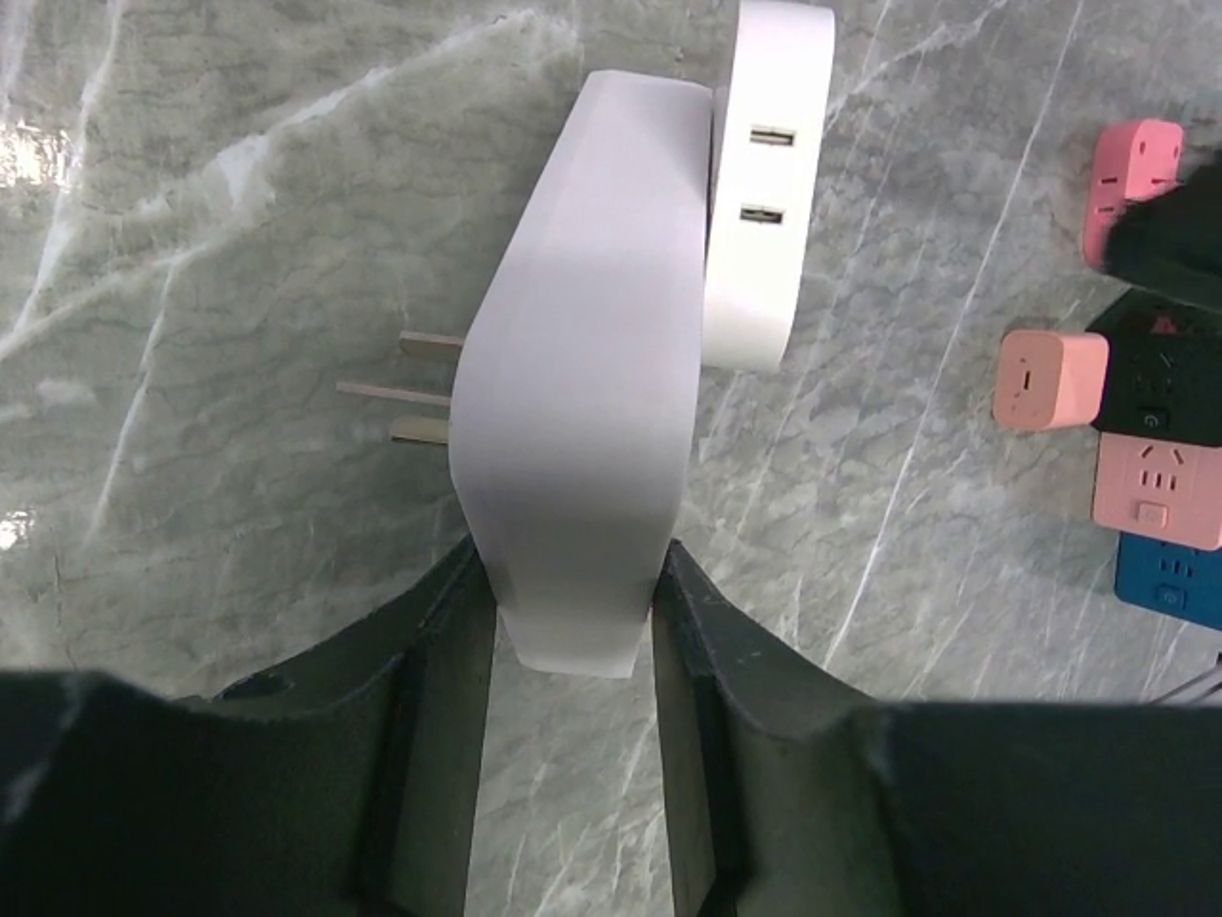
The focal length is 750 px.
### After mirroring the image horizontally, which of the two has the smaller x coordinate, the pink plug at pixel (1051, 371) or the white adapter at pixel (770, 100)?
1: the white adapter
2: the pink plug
2

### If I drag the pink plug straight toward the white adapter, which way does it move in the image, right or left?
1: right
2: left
2

